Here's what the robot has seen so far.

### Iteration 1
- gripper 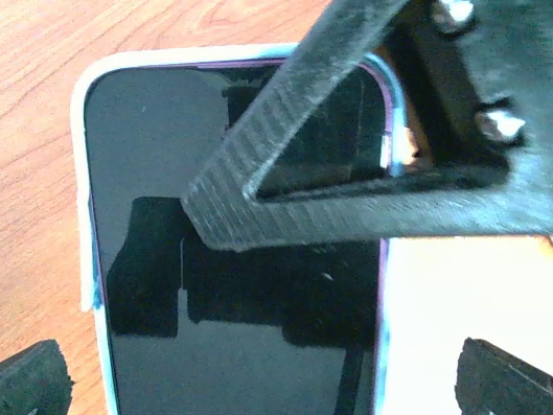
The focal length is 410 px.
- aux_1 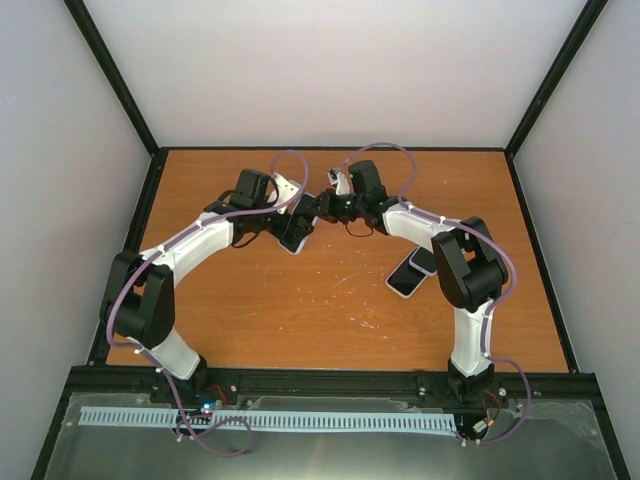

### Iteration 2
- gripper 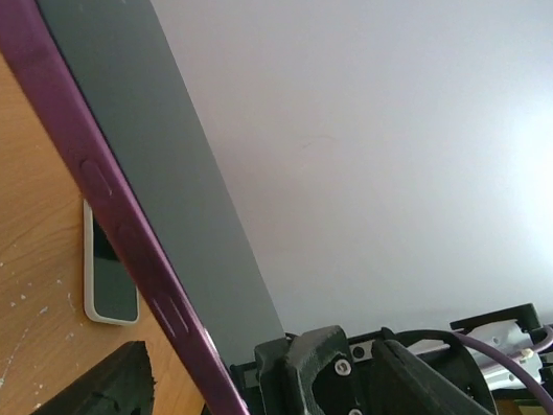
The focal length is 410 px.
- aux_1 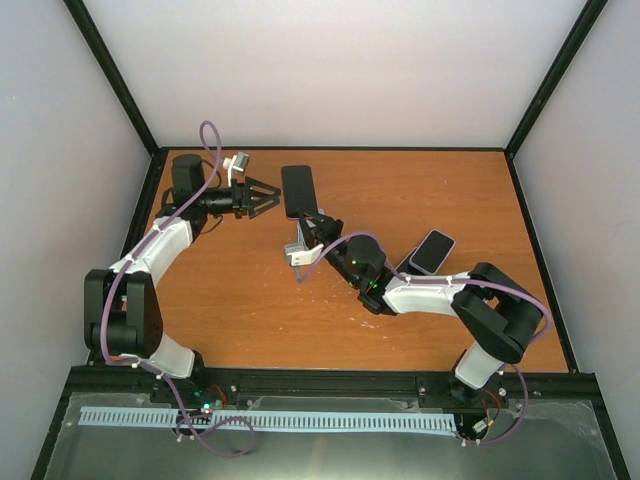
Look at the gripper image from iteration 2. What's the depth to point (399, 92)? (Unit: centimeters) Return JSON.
{"answer_cm": 74.2}
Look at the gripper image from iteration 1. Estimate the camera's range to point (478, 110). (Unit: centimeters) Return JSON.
{"answer_cm": 7.4}
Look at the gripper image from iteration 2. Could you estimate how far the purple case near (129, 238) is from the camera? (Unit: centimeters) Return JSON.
{"answer_cm": 6.8}
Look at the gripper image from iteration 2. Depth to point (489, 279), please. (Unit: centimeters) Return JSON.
{"answer_cm": 82.7}
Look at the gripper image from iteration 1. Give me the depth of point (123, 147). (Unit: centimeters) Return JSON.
{"answer_cm": 9.9}
